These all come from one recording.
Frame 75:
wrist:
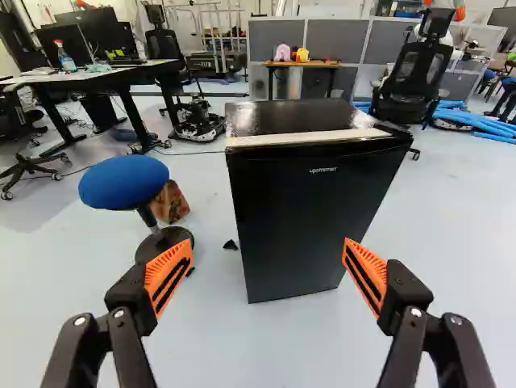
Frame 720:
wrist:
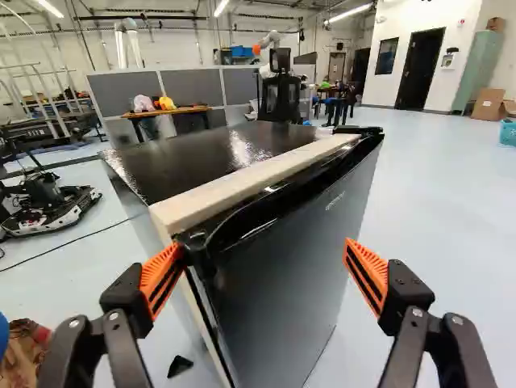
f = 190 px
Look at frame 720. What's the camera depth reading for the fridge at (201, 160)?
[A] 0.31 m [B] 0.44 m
A
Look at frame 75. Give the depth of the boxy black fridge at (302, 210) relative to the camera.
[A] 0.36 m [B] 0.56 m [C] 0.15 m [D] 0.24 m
B
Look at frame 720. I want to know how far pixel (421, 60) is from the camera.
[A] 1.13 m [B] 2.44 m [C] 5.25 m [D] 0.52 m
C
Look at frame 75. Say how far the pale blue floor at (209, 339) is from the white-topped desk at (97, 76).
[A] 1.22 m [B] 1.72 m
B
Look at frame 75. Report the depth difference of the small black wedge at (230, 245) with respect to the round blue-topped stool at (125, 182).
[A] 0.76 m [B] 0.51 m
B
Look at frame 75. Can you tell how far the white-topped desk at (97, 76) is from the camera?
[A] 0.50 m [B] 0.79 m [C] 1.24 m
C
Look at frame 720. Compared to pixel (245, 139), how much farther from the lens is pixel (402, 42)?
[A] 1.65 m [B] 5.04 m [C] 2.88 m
B
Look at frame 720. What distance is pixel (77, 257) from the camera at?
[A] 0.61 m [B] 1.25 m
B
